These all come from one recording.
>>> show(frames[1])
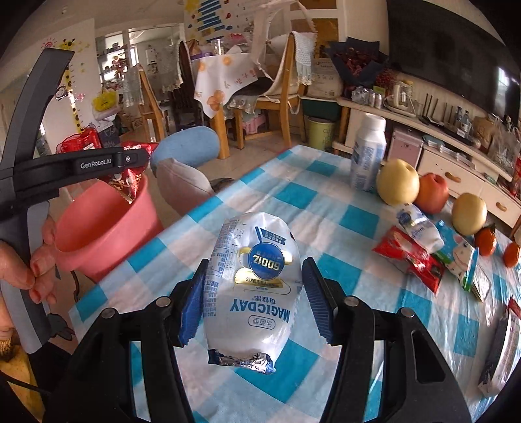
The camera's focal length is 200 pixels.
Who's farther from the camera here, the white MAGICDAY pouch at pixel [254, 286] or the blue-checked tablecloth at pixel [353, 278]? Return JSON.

{"result": "blue-checked tablecloth"}

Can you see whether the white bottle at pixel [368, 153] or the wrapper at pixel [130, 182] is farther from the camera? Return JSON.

{"result": "white bottle"}

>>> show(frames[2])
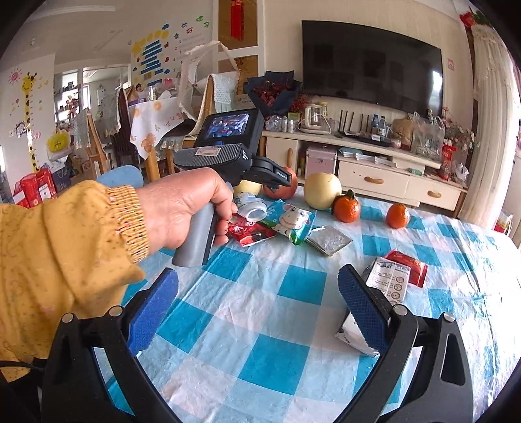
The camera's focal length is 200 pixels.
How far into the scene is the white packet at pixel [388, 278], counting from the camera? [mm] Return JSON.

{"result_mm": 197}

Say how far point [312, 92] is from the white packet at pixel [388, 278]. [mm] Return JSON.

{"result_mm": 1572}

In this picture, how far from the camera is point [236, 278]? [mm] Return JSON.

{"result_mm": 255}

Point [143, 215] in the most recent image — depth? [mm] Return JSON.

{"result_mm": 125}

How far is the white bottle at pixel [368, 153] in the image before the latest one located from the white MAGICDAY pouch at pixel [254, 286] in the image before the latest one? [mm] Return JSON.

{"result_mm": 290}

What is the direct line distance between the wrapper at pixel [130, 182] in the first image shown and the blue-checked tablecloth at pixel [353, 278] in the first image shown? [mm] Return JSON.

{"result_mm": 260}

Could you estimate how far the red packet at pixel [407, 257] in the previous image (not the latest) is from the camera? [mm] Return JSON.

{"result_mm": 184}

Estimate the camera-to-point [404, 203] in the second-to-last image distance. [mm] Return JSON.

{"result_mm": 243}

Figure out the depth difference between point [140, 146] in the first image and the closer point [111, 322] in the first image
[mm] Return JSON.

{"result_mm": 120}

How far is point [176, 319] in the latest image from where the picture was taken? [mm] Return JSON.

{"result_mm": 193}

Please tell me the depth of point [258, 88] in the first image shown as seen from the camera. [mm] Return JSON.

{"result_mm": 1257}

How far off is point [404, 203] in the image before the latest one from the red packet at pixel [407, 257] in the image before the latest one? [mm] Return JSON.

{"result_mm": 99}

